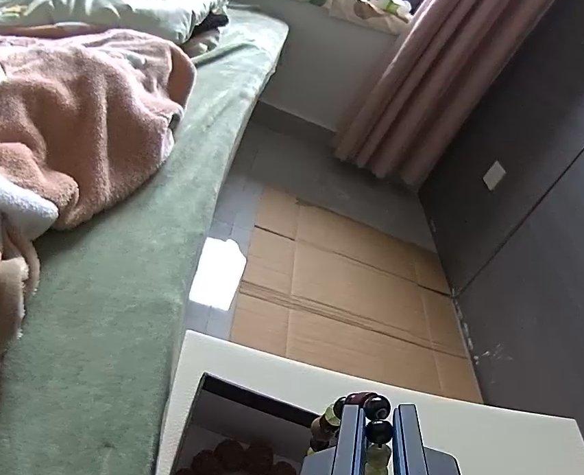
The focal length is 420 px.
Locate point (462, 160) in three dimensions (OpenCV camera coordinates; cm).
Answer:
(66.2, -32.2, 157.3)

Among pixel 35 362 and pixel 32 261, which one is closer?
pixel 35 362

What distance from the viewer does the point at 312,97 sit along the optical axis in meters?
1.68

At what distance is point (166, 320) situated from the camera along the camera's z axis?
0.31 meters

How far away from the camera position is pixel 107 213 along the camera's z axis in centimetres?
36.3

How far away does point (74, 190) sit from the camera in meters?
0.31

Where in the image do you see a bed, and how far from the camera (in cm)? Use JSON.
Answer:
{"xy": [97, 379], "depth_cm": 24.6}

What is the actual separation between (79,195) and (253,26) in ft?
3.39

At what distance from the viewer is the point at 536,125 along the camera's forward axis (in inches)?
46.81

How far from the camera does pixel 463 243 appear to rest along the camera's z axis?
136.8 cm

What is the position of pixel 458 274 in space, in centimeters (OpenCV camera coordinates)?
(55.5, 11.8, 133.7)

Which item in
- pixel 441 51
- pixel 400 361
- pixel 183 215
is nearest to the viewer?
pixel 183 215

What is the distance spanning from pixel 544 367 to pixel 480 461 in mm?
692

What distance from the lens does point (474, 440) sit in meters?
0.32

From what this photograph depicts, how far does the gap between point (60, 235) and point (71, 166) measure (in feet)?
0.20

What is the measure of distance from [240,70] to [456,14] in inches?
36.66

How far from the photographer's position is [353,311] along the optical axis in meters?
1.08

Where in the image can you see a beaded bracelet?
(375, 435)

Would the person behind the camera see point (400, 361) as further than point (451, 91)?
No
